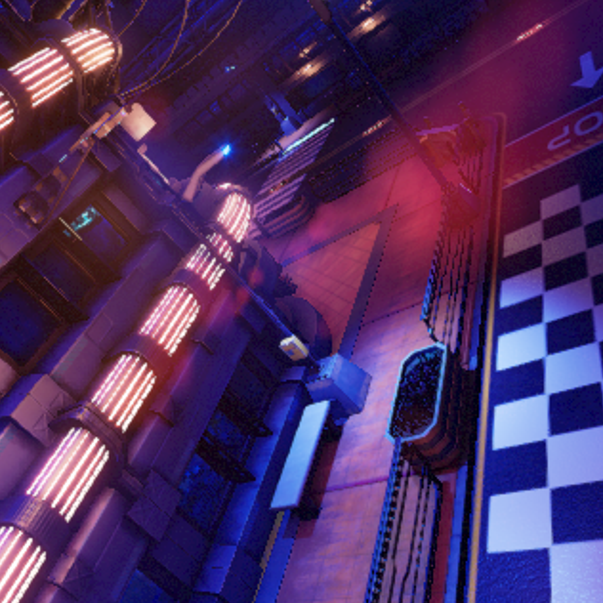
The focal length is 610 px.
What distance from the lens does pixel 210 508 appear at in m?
12.1

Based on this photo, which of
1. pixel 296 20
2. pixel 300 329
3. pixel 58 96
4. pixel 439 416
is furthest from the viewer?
pixel 296 20

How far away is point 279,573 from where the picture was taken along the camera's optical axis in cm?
1119

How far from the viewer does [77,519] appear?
9.00m

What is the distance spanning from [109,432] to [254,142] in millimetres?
37859

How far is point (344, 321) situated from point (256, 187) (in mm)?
22200

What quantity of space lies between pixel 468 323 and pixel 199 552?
6973mm

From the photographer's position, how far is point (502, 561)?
350 inches

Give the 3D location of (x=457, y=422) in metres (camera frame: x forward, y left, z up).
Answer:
(10.77, -2.64, -2.05)

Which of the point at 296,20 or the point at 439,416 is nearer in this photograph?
the point at 439,416

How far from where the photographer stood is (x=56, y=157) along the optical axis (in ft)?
36.5

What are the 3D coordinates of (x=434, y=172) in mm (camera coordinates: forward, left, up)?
(16049, -3443, 3431)

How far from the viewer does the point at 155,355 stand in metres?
10.2

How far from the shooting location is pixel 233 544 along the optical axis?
11.5 meters

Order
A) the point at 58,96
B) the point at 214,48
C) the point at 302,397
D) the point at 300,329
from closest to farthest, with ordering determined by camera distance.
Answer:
the point at 58,96 < the point at 302,397 < the point at 300,329 < the point at 214,48

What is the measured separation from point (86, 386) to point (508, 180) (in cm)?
1254

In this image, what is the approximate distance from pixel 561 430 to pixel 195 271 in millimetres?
6916

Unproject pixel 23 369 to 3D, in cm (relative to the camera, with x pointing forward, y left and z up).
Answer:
(993, 459, -109)

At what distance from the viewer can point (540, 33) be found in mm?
24418

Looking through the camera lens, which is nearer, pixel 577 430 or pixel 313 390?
pixel 577 430

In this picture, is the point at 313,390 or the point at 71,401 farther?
the point at 313,390

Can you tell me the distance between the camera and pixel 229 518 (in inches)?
473

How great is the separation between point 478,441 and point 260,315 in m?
5.45
